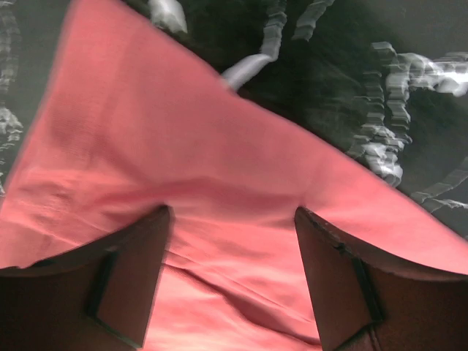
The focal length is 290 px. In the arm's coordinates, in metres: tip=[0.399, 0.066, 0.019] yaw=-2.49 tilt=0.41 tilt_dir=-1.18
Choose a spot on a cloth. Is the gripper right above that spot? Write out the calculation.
Cloth: at (140, 128)
Where the gripper would land: (231, 215)
Error right in the image ≈ -0.041 m
Error up in the image ≈ 0.047 m
Image right, in the arm's axes = (cos(yaw), sin(yaw)) = (cos(-2.49), sin(-2.49)) = (-0.795, -0.606)
Image up, in the arm's axes = (-sin(yaw), cos(yaw)) = (0.606, -0.795)
Move = error right · image right + error up · image up = -0.041 · (-0.795, -0.606) + 0.047 · (0.606, -0.795) = (0.061, -0.013) m
Target = tip + move = (0.399, 0.066) + (0.061, -0.013) = (0.460, 0.053) m
Length of the move = √(0.061² + (-0.013)²) = 0.062 m
Lined up (within 0.02 m)? 0.062 ≥ 0.02, so no
